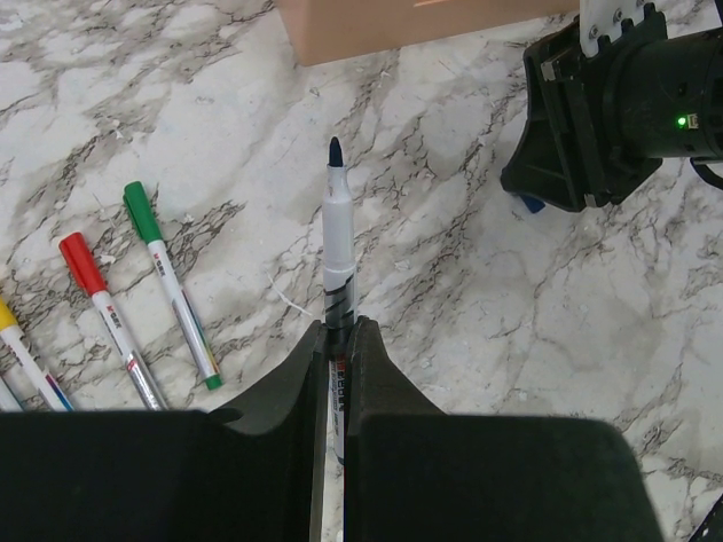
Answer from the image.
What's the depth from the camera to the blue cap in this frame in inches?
Roughly 13.3 inches
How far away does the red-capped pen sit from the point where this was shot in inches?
Roughly 10.5 inches
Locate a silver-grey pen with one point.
[338, 240]
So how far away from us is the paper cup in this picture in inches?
There isn't a paper cup in this view.
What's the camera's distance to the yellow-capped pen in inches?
Roughly 10.0 inches
